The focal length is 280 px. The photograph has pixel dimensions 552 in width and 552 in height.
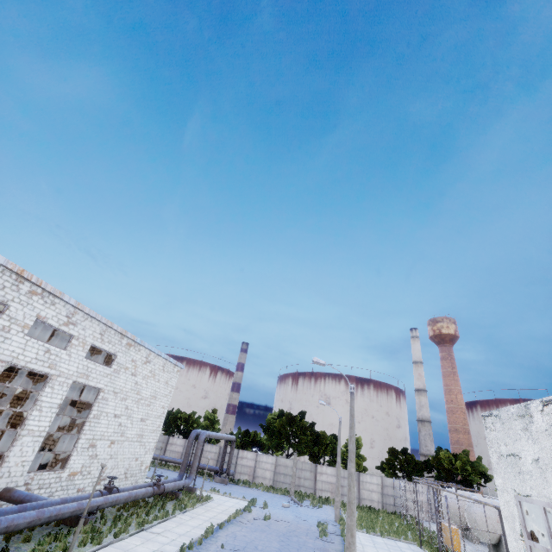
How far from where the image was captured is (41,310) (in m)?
16.2

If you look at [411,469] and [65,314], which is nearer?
[65,314]

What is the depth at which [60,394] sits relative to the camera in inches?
693

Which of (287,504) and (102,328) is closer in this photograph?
(102,328)

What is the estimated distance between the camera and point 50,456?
20516 millimetres

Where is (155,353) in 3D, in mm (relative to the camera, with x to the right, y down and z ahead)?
(-11586, 7434, 26578)

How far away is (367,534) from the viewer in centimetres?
2373

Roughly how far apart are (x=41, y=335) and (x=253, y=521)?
24133mm

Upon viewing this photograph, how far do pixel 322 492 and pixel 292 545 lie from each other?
23.3 meters

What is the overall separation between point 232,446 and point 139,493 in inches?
810

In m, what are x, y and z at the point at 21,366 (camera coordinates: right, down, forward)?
(-14.21, 5.07, 15.39)

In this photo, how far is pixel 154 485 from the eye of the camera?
68.6 ft

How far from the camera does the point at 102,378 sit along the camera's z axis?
20.7m

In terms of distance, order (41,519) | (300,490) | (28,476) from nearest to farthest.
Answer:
(41,519), (28,476), (300,490)

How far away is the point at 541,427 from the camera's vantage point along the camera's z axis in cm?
889

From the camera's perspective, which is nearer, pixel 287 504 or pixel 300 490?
pixel 287 504

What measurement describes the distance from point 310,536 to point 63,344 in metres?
25.4

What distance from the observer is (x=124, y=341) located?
22781 mm

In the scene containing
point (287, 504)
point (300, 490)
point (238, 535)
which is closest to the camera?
point (238, 535)

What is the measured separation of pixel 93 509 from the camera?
15070 mm

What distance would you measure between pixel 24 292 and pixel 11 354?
3.29 m

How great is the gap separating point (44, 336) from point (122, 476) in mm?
14075

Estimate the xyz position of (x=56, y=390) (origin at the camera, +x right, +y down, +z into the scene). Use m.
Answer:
(-13.76, 7.16, 17.30)
